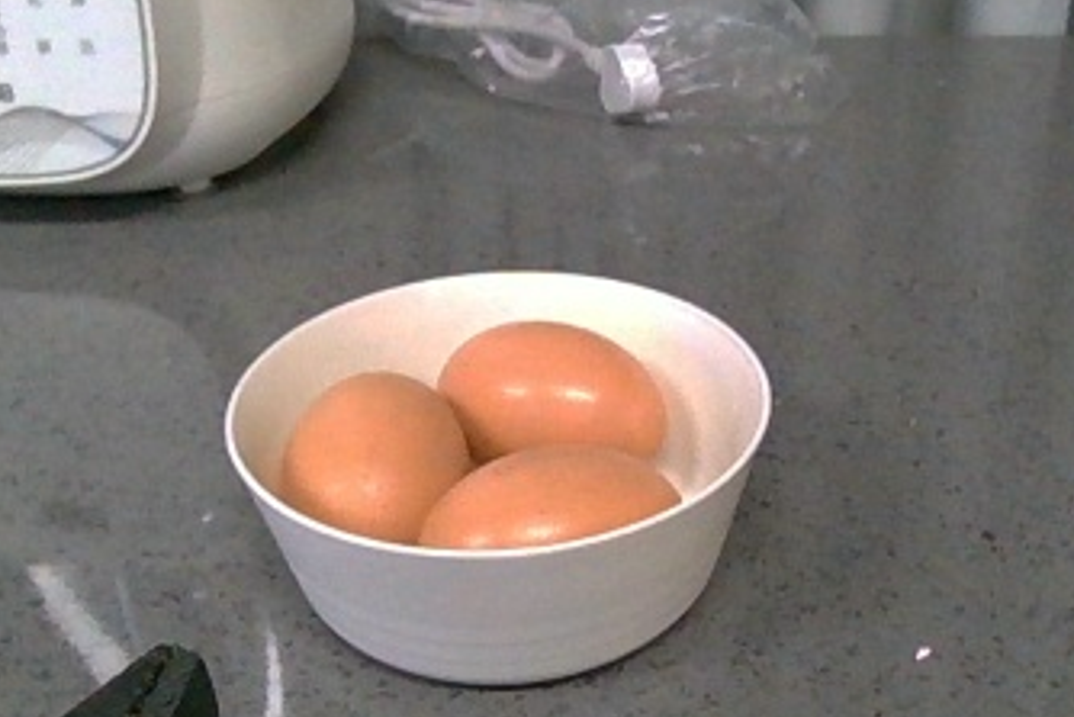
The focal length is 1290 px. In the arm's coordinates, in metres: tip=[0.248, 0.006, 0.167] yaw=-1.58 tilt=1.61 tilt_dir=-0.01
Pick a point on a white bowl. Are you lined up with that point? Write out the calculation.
White bowl: at (480, 618)
Where the gripper would land if it went straight down: below the picture
Error right in the picture: about -0.035 m
Error up in the picture: about 0.119 m
Picture right, in the arm's axes = (cos(yaw), sin(yaw)) = (cos(-1.58), sin(-1.58)) = (-0.009, -1.000)
Picture up, in the arm's axes = (-sin(yaw), cos(yaw)) = (1.000, -0.009)
Move = error right * picture right + error up * picture up = -0.035 * (-0.009, -1.000) + 0.119 * (1.000, -0.009) = (0.119, 0.034) m
Target = tip + move = (0.248, 0.006) + (0.119, 0.034) = (0.367, 0.040) m
Length of the move = sqrt(0.119^2 + 0.034^2) = 0.124 m
Lined up (within 0.02 m)? 0.124 >= 0.02, so no
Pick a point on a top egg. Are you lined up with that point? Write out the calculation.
Top egg: at (528, 381)
Where the gripper would land if it went straight down: below the picture
Error right in the picture: about -0.029 m
Error up in the picture: about 0.189 m
Picture right, in the arm's axes = (cos(yaw), sin(yaw)) = (cos(-1.58), sin(-1.58)) = (-0.009, -1.000)
Picture up, in the arm's axes = (-sin(yaw), cos(yaw)) = (1.000, -0.009)
Move = error right * picture right + error up * picture up = -0.029 * (-0.009, -1.000) + 0.189 * (1.000, -0.009) = (0.189, 0.027) m
Target = tip + move = (0.248, 0.006) + (0.189, 0.027) = (0.437, 0.033) m
Length of the move = sqrt(0.189^2 + 0.027^2) = 0.191 m
Lined up (within 0.02 m)? 0.191 >= 0.02, so no
